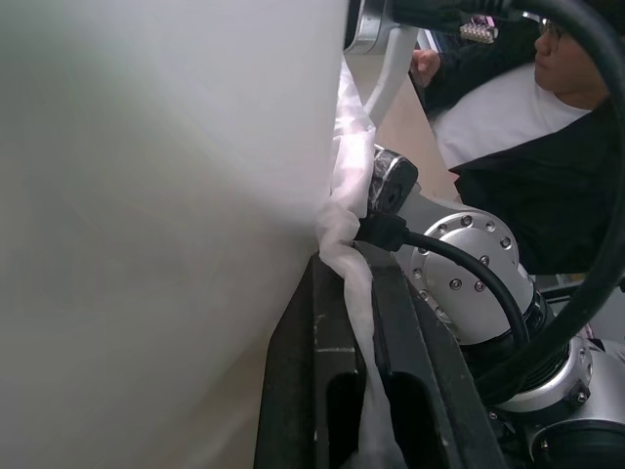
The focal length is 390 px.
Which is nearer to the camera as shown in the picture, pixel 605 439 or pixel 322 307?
pixel 322 307

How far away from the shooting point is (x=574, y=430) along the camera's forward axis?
202mm

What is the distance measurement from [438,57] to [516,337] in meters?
0.847

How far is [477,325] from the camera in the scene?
0.187 meters

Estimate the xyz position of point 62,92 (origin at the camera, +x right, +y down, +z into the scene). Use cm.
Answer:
(-6.1, -3.6, 9.4)

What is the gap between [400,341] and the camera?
2.40 inches

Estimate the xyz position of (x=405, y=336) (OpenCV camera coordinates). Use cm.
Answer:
(1.5, 1.6, 6.2)

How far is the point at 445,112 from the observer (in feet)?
2.910

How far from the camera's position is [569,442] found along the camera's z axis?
0.202 metres

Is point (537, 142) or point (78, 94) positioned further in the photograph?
point (537, 142)

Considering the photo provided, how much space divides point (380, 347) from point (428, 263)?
4.68 inches

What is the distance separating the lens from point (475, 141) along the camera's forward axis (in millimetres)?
851

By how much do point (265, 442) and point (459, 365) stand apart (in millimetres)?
32

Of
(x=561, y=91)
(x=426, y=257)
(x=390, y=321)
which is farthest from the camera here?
(x=561, y=91)

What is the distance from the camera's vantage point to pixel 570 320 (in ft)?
0.338

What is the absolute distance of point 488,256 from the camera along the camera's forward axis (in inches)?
7.03

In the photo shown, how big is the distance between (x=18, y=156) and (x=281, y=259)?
2.89 inches
